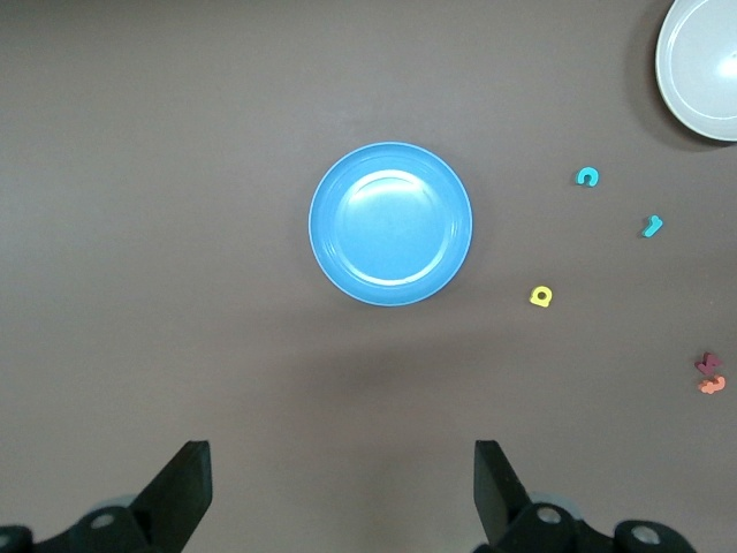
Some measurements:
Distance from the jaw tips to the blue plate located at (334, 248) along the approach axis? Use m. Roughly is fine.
0.40
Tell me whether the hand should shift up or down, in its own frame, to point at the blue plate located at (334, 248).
up
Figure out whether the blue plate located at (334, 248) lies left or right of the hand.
left
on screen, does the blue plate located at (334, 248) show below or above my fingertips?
above
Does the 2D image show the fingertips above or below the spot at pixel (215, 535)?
above
